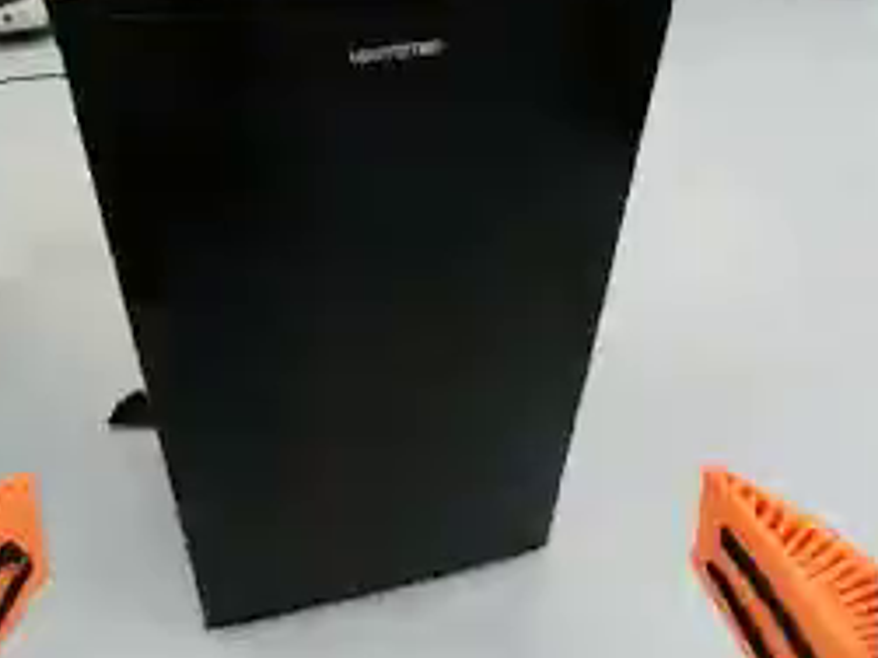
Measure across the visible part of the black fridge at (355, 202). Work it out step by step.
True size ~ 44.7 cm
Edge pixels: (113, 260), (640, 135)
Apparent size = sqrt((640 - 113)**2 + (260 - 135)**2) = 542 px
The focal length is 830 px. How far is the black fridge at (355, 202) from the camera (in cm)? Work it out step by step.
Depth = focal length * true size / apparent size = 830 * 44.7 / 542 = 68.5 cm
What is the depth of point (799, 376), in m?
1.352
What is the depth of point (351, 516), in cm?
94.4
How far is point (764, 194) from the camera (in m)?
1.761
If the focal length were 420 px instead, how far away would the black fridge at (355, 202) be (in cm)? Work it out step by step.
Depth = focal length * true size / apparent size = 420 * 44.7 / 542 = 34.6 cm
